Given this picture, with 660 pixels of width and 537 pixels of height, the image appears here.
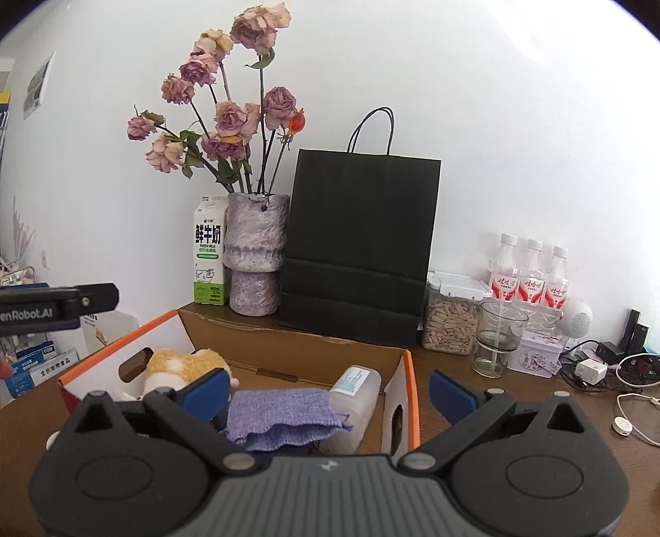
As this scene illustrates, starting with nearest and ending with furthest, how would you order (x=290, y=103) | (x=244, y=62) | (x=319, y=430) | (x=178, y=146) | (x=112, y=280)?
1. (x=319, y=430)
2. (x=290, y=103)
3. (x=178, y=146)
4. (x=244, y=62)
5. (x=112, y=280)

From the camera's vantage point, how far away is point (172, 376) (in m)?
0.286

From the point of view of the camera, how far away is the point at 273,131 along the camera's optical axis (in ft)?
1.488

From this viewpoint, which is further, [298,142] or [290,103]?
[298,142]

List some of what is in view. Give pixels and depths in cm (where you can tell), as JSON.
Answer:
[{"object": "seed jar", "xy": [452, 322], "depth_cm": 50.2}, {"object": "label", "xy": [352, 381], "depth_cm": 29.9}, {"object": "glass", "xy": [497, 339]}, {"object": "yellow plush toy", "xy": [182, 366], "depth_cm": 30.4}, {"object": "purple knit pouch", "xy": [281, 415], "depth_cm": 22.4}]

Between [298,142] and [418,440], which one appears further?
[298,142]

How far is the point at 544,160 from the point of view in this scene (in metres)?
0.465

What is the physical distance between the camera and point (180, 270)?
0.760m

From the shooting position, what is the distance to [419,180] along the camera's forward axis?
450 mm

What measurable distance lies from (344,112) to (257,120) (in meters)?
0.210

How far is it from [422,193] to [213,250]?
424 millimetres

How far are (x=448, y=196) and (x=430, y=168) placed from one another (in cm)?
13.0

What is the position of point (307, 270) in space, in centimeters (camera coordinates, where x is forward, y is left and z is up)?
(54.3, 4.1, 4.9)

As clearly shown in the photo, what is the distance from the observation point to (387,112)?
49.8 centimetres

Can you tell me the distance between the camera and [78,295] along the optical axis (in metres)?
0.135

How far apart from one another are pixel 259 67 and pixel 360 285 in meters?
0.386

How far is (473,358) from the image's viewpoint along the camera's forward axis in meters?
0.475

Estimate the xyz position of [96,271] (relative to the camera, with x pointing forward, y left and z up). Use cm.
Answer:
(87.8, 85.3, 9.7)
